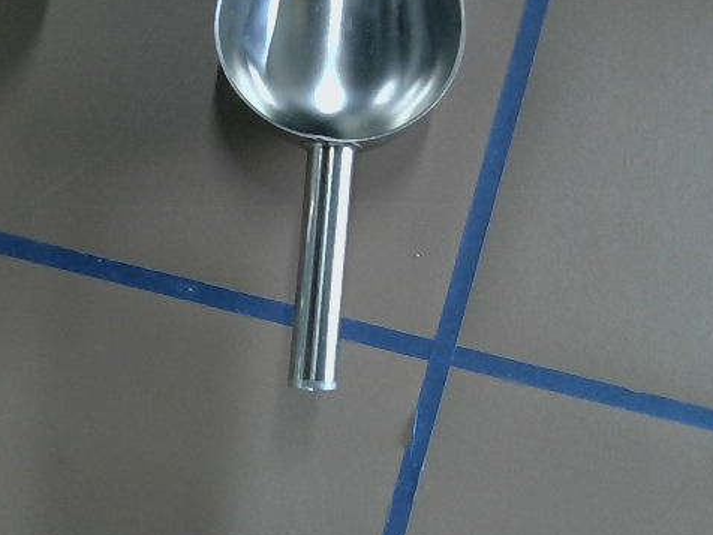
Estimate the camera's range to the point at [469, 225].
The distance between the lens and the point at [469, 225] is 32.0 cm.
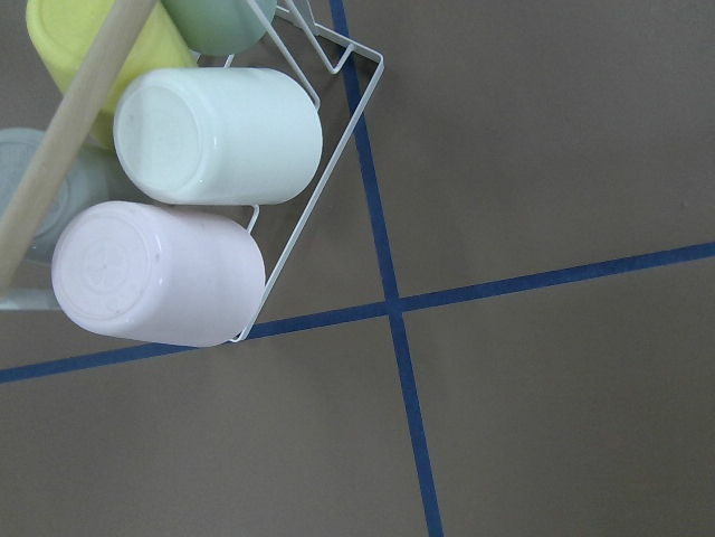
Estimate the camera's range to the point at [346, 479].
The distance between the lens and the point at [346, 479] is 36.3 cm.
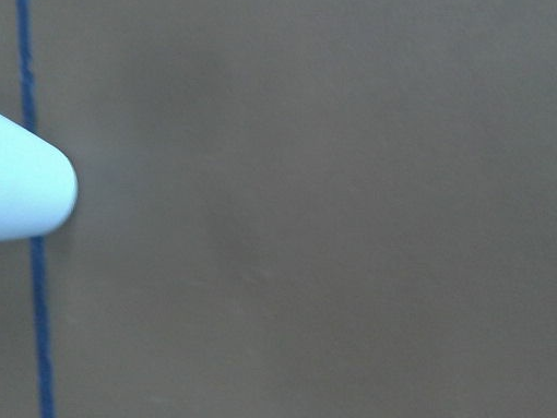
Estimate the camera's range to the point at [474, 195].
The distance between the lens and the point at [474, 195] is 26.7 cm.
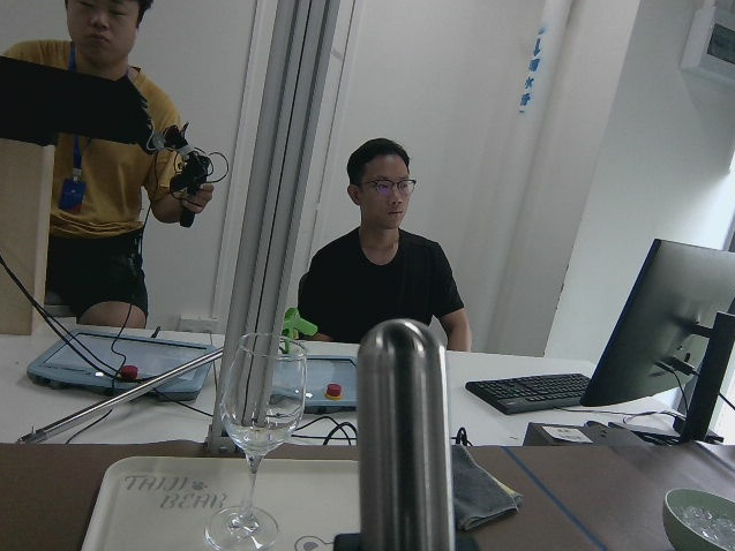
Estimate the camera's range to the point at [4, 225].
The distance between the lens and the point at [4, 225] is 107.7 cm.
